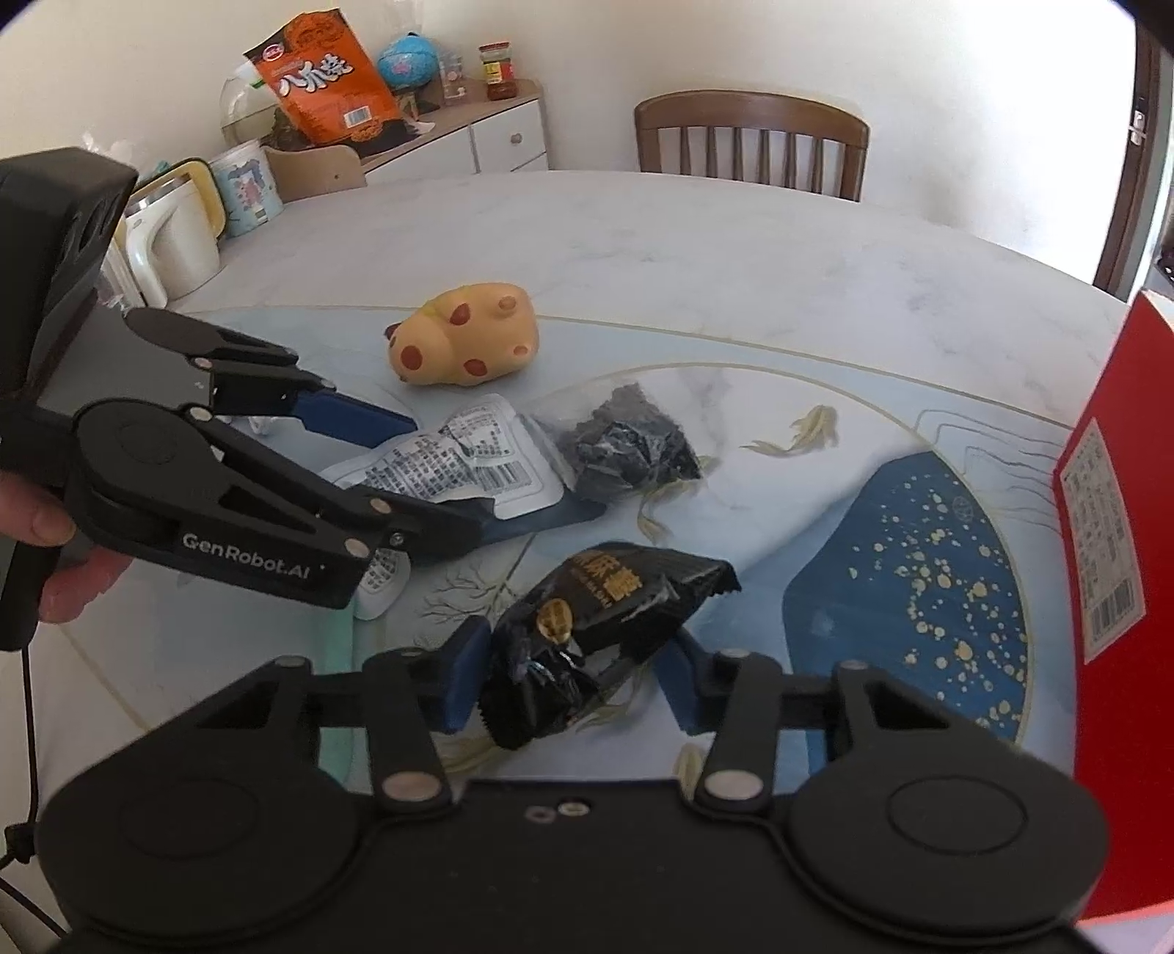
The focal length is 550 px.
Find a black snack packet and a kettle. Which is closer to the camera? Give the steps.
Black snack packet: pixel (602, 624), depth ≈ 12.2 cm
Kettle: pixel (177, 235), depth ≈ 42.1 cm
Depths: 12.2 < 42.1
Answer: black snack packet
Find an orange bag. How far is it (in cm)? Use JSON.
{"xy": [331, 81], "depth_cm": 53.3}
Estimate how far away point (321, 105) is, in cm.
56.7
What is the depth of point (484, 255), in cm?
38.2
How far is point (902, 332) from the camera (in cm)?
27.1
